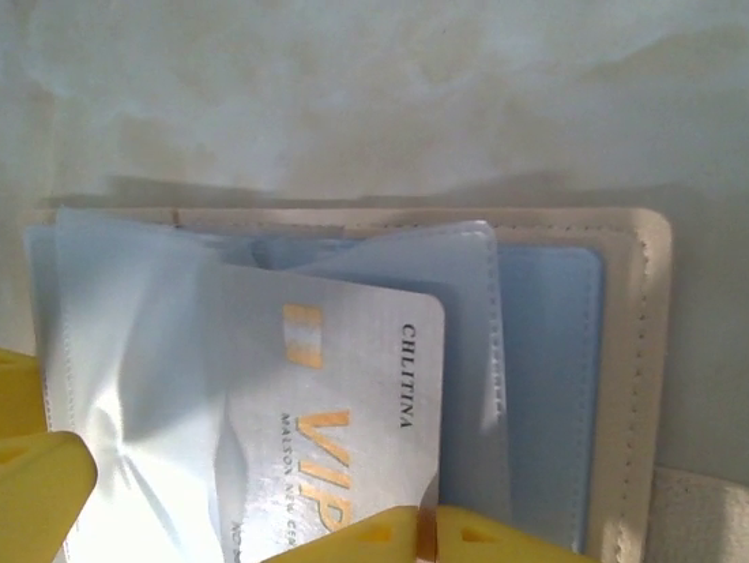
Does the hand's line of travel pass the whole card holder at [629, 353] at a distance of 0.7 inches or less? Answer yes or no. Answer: No.
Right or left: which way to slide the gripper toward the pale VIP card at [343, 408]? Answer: Left.
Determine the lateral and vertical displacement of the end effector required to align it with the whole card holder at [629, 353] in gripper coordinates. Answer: 33 millimeters right, 31 millimeters up.
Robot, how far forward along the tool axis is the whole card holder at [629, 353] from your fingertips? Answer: 8 millimeters.
